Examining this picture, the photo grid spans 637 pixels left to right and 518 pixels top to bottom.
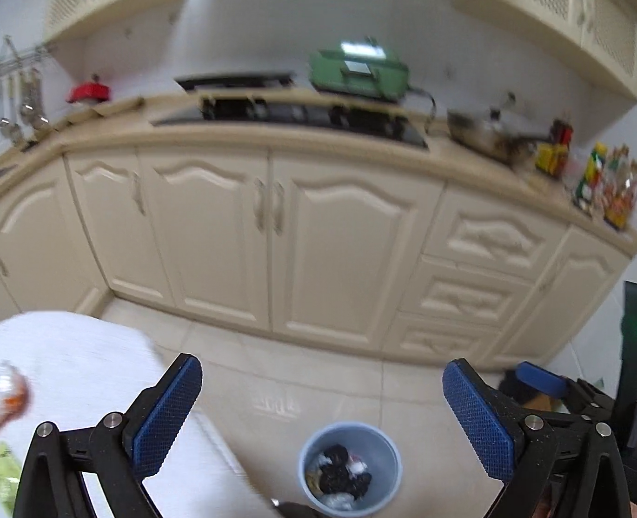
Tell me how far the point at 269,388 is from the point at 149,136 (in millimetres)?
857

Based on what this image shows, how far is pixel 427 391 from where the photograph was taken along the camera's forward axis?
970 millimetres

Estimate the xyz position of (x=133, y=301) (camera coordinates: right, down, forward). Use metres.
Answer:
(-0.802, 0.177, 1.112)

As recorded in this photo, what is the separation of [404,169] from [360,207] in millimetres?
139

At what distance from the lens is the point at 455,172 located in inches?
22.78

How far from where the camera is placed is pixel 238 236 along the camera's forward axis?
0.79 metres

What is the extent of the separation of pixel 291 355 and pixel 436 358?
53.4 centimetres

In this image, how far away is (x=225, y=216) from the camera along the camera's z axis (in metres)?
0.76

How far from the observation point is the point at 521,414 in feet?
0.22

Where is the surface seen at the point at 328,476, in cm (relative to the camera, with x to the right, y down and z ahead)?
(2.6, 60.4, 67.6)

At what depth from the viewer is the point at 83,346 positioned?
0.25 metres

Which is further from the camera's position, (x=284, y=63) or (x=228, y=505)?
(x=284, y=63)

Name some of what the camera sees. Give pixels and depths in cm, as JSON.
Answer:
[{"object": "light-blue trash bin", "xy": [350, 435], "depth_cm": 73.7}, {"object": "white cloth-covered table", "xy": [88, 393], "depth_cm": 21.2}]

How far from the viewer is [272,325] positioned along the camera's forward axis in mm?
1011

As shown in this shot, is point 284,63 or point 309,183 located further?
point 284,63

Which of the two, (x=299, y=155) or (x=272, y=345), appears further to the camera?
(x=272, y=345)

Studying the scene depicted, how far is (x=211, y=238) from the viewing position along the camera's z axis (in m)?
0.81

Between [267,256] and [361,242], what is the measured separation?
0.859 feet
